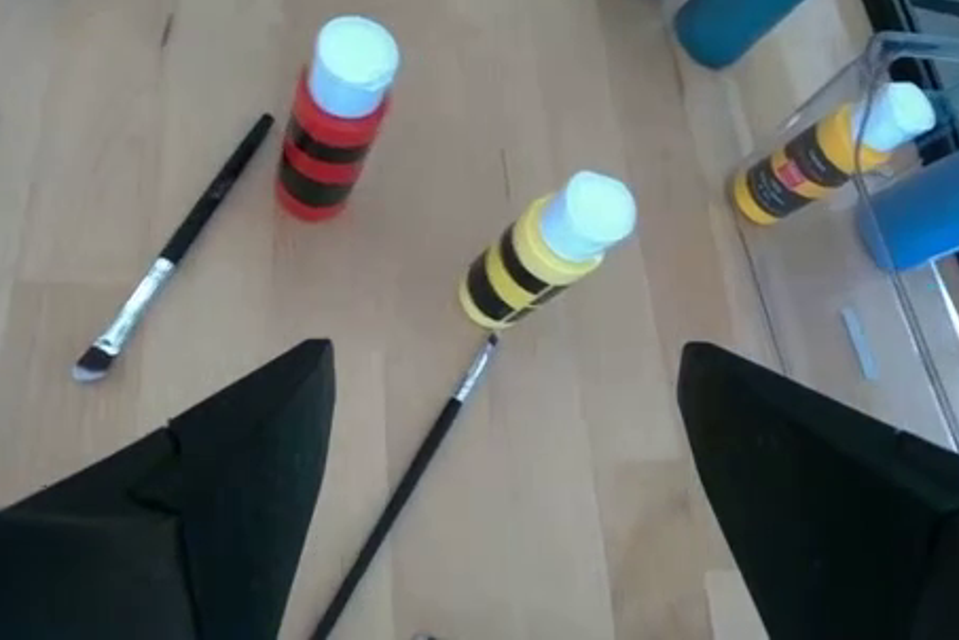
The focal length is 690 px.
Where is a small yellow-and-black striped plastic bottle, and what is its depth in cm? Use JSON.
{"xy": [576, 223], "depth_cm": 23.2}
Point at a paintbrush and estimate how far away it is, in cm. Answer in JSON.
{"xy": [94, 365], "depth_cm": 24.7}
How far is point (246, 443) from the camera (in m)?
0.07
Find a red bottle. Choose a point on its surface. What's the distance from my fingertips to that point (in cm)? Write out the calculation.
Where the fingertips would meet: pixel (517, 370), depth ~ 10.9 cm
Red bottle: pixel (348, 77), depth ~ 22.1 cm
Ahead = object depth - fingertip depth = 22.1 - 10.9 = 11.2 cm
Right of the fingertips ~ -4.3 cm
Down from the fingertips ~ -7.5 cm
Total distance = sqrt(ahead**2 + right**2 + down**2) = sqrt(11.2**2 + (-4.3)**2 + (-7.5)**2) = 14.1 cm
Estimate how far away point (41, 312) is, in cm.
25.5
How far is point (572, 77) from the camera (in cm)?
38.9
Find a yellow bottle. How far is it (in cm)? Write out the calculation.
Pixel: (807, 166)
Edges: (817, 125), (848, 180)
Size in pixels = sqrt((848 - 817)**2 + (180 - 125)**2) = 63 px
True size ~ 3.1 cm
Distance from the camera = focal length * true size / size in pixels = 690 * 3.1 / 63 = 34.0 cm
